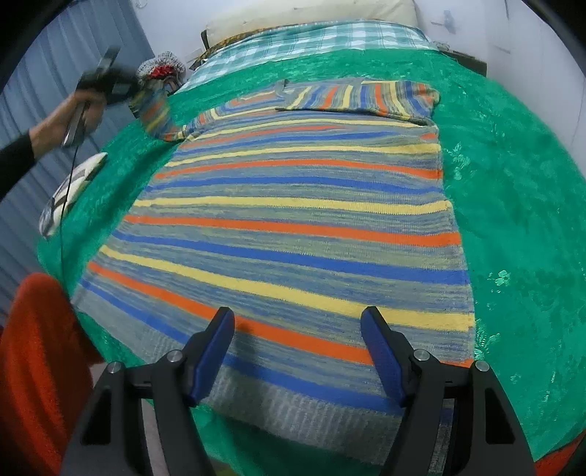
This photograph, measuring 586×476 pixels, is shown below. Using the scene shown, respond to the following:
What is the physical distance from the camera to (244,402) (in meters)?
0.108

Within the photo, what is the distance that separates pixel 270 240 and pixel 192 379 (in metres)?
0.118

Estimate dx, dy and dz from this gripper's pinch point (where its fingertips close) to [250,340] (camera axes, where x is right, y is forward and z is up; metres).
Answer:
(-0.029, 0.000, -0.021)

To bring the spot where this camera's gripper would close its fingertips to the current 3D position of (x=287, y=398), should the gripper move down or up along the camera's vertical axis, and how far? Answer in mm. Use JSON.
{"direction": "down", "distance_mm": 48}

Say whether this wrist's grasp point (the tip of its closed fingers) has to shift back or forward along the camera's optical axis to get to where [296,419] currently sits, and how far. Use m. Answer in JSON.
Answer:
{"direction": "back", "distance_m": 0.031}

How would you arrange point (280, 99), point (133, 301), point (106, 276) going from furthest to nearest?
point (280, 99) → point (106, 276) → point (133, 301)

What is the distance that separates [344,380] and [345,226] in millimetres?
104

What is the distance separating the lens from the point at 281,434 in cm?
9.4

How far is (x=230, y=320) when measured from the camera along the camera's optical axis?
110 mm

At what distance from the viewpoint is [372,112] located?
252mm

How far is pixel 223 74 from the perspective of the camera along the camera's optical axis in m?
1.063

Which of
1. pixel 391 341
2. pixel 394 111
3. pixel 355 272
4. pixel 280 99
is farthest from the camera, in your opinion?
pixel 280 99

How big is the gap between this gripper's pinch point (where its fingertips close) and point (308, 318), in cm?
0.8

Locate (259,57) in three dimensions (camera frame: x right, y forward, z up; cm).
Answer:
(-22.6, 99.7, 117.7)

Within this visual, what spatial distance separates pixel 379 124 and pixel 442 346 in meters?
0.246

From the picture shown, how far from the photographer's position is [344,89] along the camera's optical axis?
31.5 centimetres

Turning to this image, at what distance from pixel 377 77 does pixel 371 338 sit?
502 millimetres

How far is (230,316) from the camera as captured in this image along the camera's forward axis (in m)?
0.110

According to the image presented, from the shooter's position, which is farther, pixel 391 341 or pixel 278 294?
pixel 278 294

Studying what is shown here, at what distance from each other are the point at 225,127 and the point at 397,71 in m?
0.428

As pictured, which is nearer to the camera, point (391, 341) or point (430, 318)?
point (391, 341)

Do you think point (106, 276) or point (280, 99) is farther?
point (280, 99)

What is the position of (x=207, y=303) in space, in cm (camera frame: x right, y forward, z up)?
(-6.4, 14.9, -3.9)

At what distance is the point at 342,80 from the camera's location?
1.126ft

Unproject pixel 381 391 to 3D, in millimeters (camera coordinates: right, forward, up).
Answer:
(46, 97, -77)

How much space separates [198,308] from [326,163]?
17.0cm

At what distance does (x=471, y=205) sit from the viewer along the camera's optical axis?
0.144 meters
